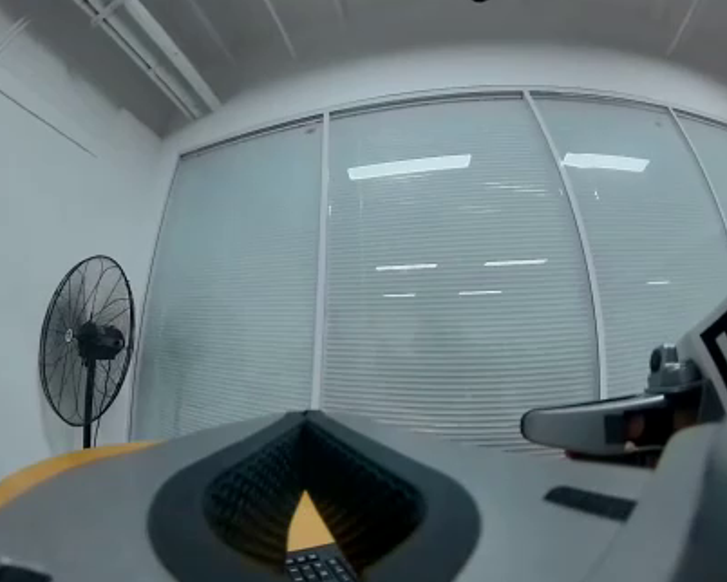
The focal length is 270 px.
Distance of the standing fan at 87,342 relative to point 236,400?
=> 649 mm
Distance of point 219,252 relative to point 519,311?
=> 1200 mm
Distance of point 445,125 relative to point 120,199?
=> 1639 mm
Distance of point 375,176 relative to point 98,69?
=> 1618 mm
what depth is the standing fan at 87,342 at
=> 704 mm
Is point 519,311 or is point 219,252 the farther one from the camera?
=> point 219,252
